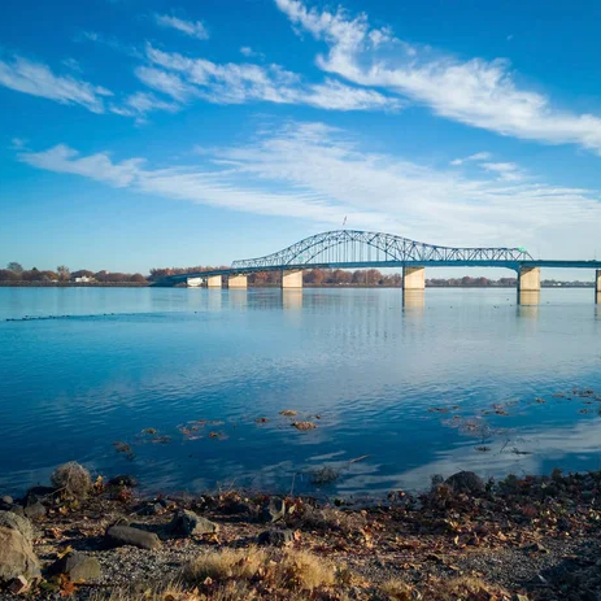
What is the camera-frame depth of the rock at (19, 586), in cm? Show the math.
Opposite edges: (7, 585), (31, 585)
True size across the line of sight ≈ 27.3 cm
Size in pixels = 31 - 7 = 24 px
Focal length ≈ 530 px
Depth = focal length × true size / size in pixels = 530 × 27.3 / 24 = 602.9 cm
